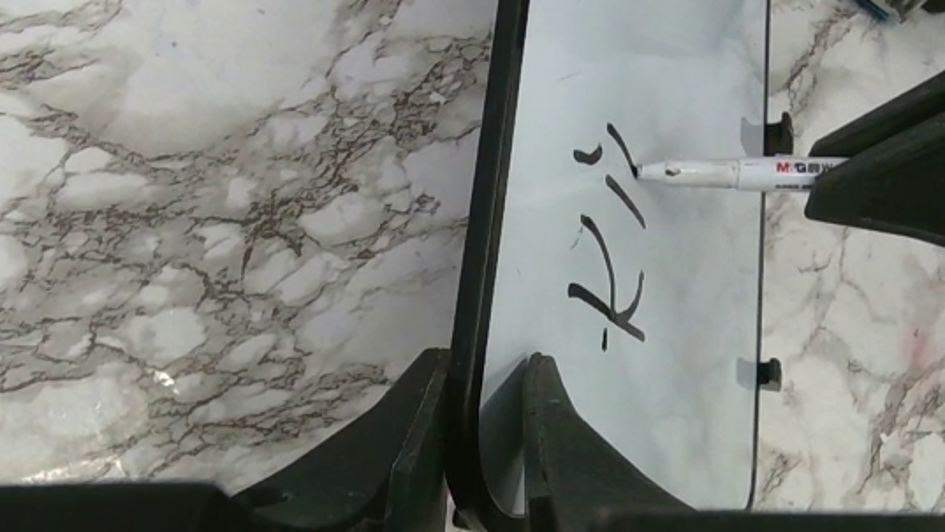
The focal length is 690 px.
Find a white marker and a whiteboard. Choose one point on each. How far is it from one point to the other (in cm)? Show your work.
White marker: at (754, 173), depth ≈ 19.7 cm
Whiteboard: at (629, 279), depth ≈ 19.7 cm
Gap in the image plane ≈ 4.7 cm
Depth gap = 19.7 - 19.7 = 0.0 cm
Total distance = √(gap in the image plane² + depth gap²) = √(4.7² + 0.0²) = 4.7 cm
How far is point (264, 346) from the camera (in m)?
0.307
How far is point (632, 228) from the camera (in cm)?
19.9
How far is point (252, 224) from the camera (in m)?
0.313
